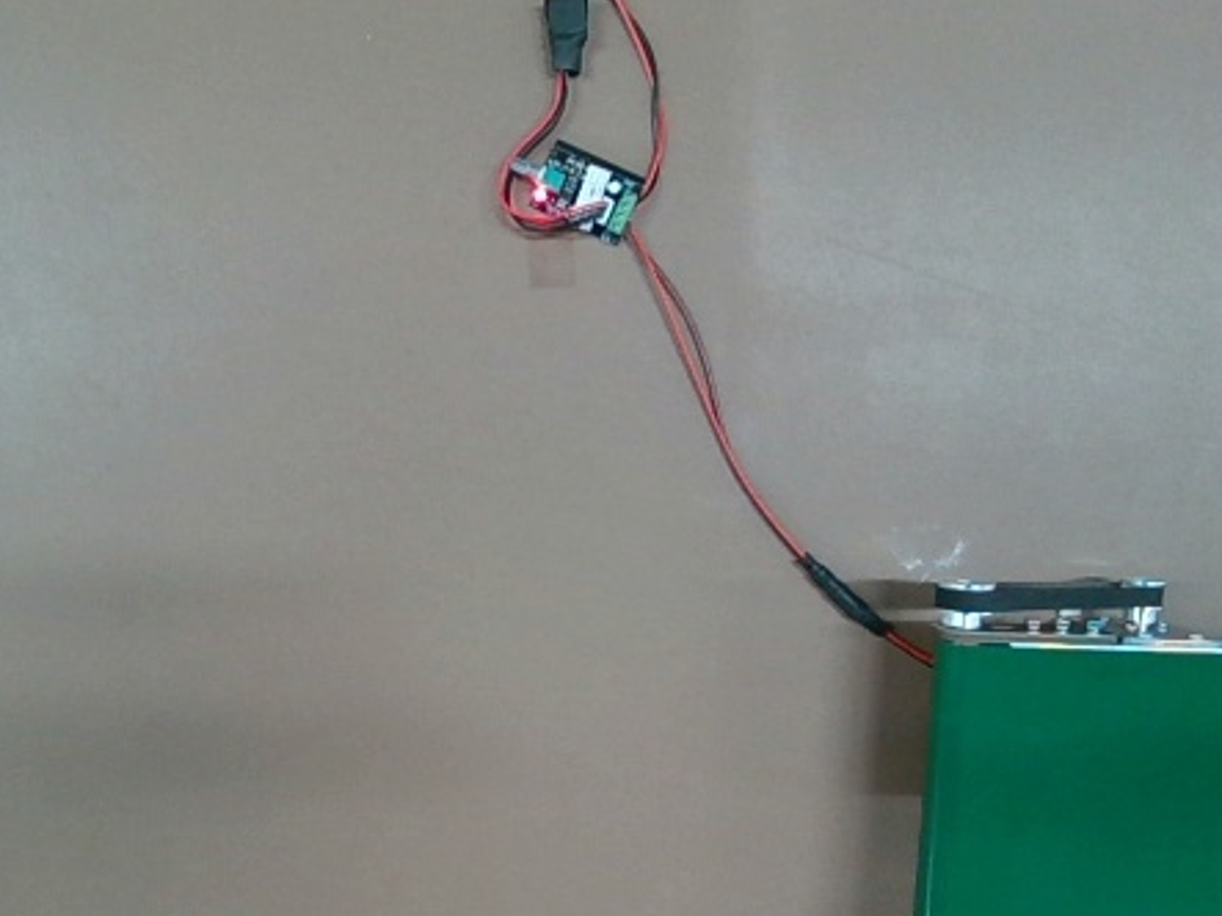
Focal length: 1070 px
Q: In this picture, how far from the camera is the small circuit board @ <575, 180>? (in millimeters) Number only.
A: 525
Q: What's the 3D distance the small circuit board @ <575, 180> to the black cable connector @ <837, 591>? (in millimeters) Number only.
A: 248
